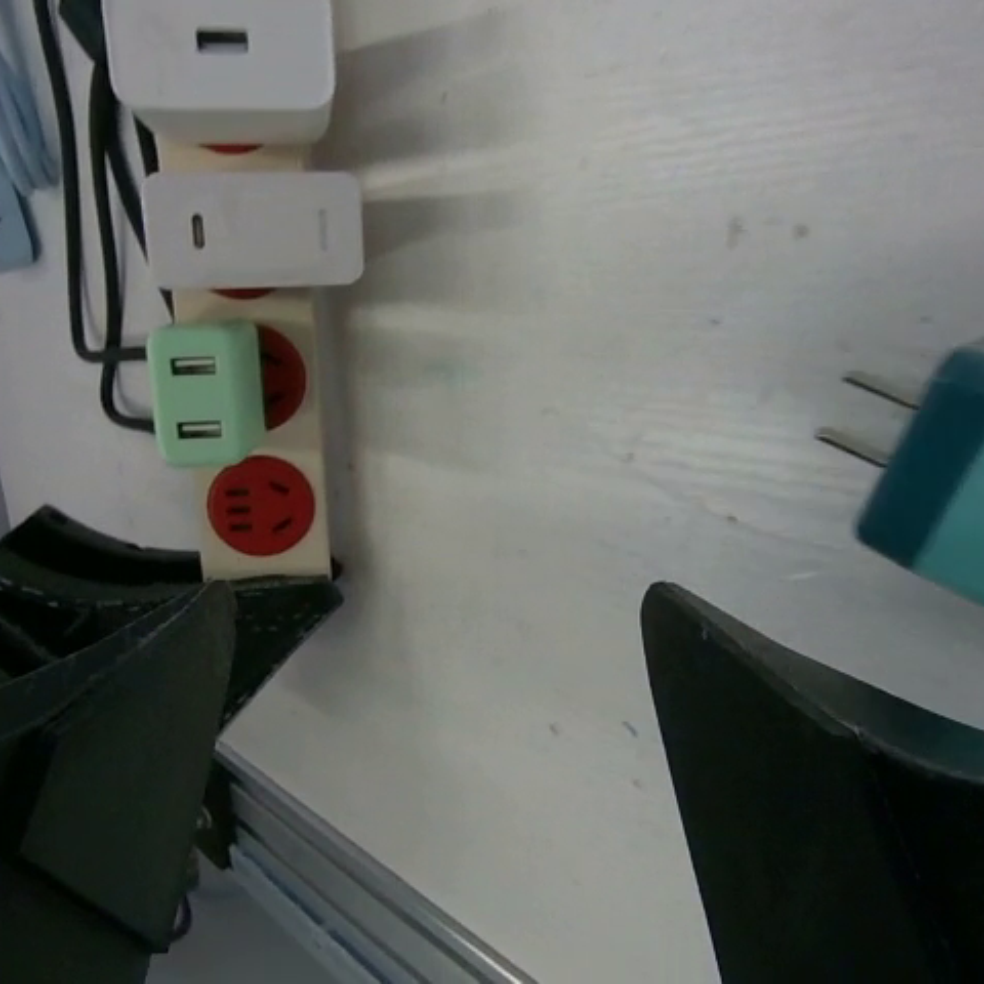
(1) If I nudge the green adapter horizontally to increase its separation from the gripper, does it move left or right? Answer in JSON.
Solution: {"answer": "left"}
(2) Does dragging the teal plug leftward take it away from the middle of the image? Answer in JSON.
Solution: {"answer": "no"}
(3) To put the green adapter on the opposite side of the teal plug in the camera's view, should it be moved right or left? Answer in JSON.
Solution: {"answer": "right"}
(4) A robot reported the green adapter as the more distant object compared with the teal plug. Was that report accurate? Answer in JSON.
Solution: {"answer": "yes"}
